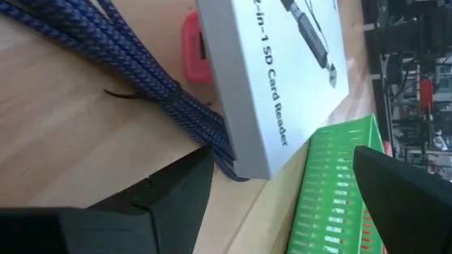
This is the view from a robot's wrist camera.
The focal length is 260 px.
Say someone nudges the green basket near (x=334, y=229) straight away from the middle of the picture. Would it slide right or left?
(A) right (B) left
(A) right

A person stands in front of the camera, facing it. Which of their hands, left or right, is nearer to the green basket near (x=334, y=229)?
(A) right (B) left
(B) left

